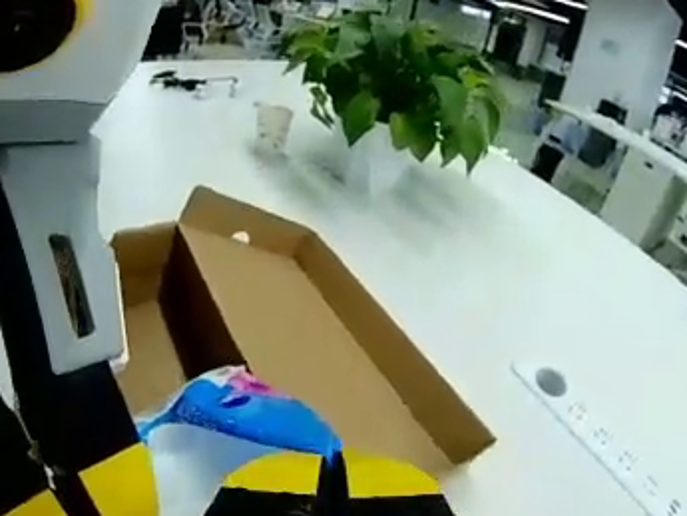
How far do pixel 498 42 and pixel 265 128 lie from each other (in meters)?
5.747

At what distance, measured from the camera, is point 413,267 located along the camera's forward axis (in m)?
0.544

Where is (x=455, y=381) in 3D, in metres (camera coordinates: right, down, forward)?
(0.110, 0.122, 0.394)

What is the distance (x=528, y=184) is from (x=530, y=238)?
1.011 ft

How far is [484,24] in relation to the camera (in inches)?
201.33

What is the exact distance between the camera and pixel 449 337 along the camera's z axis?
445mm

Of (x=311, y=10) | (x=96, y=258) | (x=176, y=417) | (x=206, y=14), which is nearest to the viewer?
(x=96, y=258)

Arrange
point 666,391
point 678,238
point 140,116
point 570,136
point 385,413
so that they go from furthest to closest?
point 570,136, point 678,238, point 140,116, point 666,391, point 385,413

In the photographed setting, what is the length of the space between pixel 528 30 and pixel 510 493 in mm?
6225

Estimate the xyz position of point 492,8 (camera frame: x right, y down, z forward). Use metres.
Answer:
(2.175, -3.555, 5.021)

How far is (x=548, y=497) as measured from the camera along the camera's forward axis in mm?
292

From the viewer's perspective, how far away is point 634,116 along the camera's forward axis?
4119 millimetres

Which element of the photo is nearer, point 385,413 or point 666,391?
point 385,413

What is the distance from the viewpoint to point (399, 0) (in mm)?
5358

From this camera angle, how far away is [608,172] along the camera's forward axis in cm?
399.0

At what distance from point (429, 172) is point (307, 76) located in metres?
0.347

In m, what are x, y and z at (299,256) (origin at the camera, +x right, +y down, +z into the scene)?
(-0.048, -0.002, 0.465)

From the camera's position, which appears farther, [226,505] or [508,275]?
[508,275]

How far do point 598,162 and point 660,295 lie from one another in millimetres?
4237

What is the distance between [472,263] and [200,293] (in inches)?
15.67

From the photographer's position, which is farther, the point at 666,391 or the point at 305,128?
the point at 305,128

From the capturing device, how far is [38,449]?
7.0 centimetres

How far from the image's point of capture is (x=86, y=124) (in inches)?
3.25
